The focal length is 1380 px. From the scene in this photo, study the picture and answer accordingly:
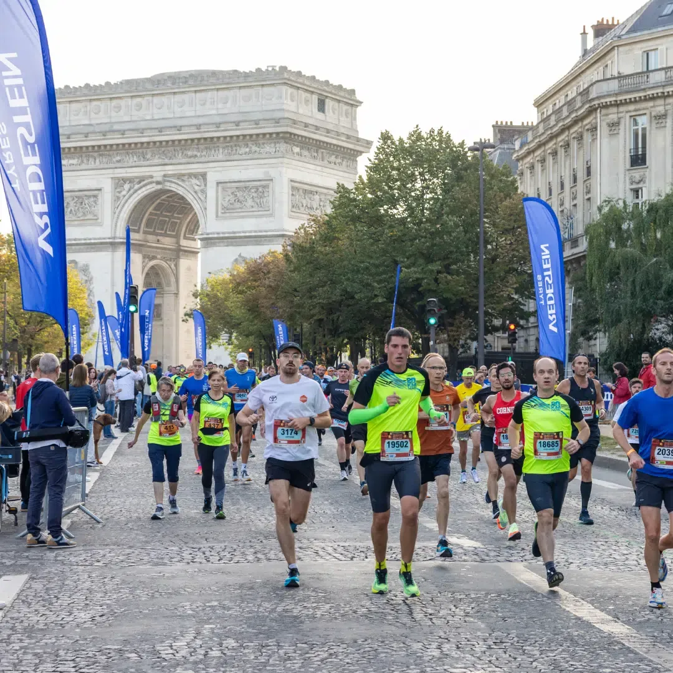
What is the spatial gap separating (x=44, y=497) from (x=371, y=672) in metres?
6.94

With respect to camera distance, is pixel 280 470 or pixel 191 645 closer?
pixel 191 645

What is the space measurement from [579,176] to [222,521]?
5064cm

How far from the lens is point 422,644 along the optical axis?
7.50 m

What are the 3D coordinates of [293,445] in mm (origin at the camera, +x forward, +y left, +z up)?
(9805, 307, -770)

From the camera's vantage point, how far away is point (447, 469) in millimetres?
11484

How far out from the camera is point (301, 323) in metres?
56.5

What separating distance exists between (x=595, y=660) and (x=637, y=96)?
171 ft

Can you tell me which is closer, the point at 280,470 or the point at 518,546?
the point at 280,470

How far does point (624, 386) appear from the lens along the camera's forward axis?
85.8 ft

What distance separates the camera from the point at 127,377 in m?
31.1

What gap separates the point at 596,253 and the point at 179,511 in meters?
33.0

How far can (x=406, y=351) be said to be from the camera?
915 cm

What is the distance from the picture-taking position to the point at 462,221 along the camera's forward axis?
52.0m

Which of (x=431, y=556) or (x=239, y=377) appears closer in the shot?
(x=431, y=556)

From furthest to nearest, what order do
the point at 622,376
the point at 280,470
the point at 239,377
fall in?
1. the point at 622,376
2. the point at 239,377
3. the point at 280,470

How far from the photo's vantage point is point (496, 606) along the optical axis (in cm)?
866

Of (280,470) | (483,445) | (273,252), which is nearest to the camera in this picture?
(280,470)

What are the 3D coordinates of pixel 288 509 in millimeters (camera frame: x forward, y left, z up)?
(9609, 335, -1200)

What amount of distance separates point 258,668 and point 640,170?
52617 mm

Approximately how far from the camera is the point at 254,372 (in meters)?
21.2

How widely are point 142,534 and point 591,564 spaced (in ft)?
14.2

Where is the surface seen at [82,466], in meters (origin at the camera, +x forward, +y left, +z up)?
(14.66, 2.69, -1.38)
